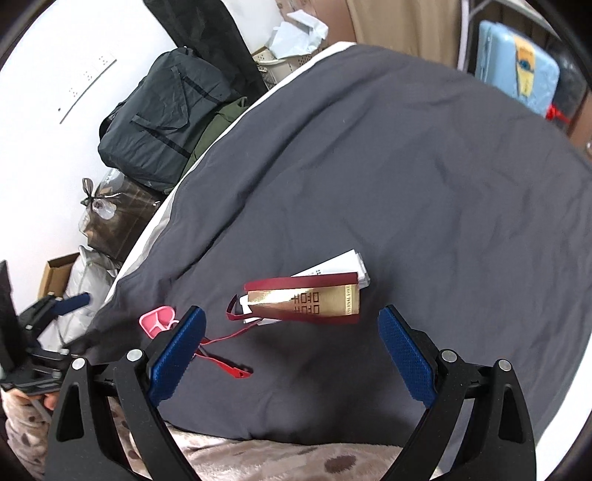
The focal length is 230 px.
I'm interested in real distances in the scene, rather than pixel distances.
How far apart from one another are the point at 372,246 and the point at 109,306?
404 mm

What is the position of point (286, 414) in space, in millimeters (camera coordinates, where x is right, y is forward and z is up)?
(-6, 185, -167)

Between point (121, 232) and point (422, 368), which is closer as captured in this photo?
point (422, 368)

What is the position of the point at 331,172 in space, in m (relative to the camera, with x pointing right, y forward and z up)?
(0.046, 0.252, 0.086)

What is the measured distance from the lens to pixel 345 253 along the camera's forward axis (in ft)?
0.668

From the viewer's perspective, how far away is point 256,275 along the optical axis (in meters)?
0.239

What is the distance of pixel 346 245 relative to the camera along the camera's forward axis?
220 mm

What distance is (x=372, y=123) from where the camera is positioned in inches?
10.36

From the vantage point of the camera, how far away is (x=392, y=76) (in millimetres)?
292

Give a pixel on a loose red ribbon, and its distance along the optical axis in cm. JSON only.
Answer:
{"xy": [236, 371], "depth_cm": 21.1}

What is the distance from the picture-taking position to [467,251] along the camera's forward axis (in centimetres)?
18.0

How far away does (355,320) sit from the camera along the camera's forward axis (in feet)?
0.635

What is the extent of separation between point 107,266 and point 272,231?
834 millimetres

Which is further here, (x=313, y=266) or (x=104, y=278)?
(x=104, y=278)

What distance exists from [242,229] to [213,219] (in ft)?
0.151

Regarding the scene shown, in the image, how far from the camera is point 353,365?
0.182 metres

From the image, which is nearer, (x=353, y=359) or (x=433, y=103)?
(x=353, y=359)

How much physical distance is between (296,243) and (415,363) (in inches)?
7.01

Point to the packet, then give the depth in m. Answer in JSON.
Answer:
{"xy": [307, 299], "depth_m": 0.191}
